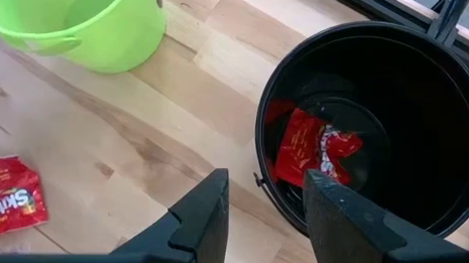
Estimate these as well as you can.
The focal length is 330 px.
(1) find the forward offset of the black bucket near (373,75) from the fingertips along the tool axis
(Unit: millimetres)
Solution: About 172 millimeters.
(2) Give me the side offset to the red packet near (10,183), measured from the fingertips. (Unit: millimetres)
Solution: 236 millimeters to the left.
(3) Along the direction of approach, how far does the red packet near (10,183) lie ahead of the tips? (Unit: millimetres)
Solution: About 180 millimeters.
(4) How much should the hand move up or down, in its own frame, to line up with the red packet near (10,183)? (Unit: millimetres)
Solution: 102 millimeters down.
